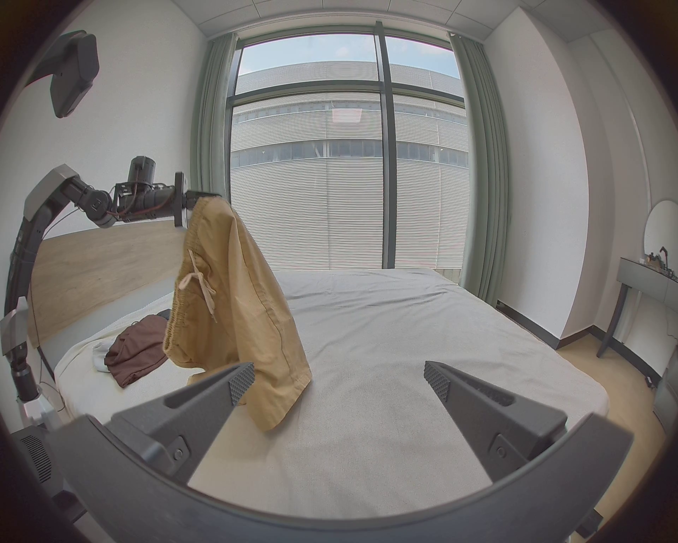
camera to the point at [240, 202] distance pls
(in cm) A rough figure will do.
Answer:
That's 147 centimetres.
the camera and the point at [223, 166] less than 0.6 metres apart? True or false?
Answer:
False
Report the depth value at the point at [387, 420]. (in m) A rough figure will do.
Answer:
0.30 metres.
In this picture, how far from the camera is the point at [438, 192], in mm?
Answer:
About 1362 millimetres.
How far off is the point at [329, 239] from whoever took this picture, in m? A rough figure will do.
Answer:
1.56 metres.
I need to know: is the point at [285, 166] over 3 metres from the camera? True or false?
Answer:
False
